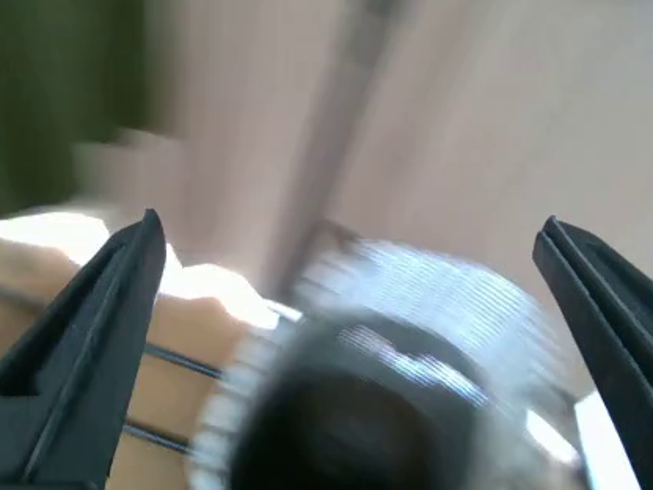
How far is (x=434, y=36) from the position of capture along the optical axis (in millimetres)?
727

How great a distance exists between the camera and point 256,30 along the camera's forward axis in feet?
2.466

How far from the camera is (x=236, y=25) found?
0.749 meters

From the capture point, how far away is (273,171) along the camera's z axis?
93.0cm

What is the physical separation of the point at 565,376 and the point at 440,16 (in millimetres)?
750

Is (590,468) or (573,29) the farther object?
(590,468)

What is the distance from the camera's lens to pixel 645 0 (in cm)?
66.2

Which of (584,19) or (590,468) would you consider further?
(590,468)

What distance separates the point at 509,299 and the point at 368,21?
44.2 centimetres

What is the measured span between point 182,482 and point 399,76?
2.334 ft

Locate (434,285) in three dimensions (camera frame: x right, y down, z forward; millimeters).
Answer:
(164, 62, 779)

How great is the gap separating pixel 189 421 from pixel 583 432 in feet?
2.473

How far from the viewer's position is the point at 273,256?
3.533 feet

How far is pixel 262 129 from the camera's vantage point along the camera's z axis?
870 millimetres

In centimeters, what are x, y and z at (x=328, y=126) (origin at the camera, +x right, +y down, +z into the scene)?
(0.5, -19.5, 85.2)

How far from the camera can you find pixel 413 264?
770mm

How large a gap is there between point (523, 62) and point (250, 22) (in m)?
0.395

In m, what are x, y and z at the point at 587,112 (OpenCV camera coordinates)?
(0.392, -0.198, 0.774)

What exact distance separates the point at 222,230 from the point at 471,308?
1.740 ft

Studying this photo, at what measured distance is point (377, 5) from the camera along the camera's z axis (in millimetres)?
707
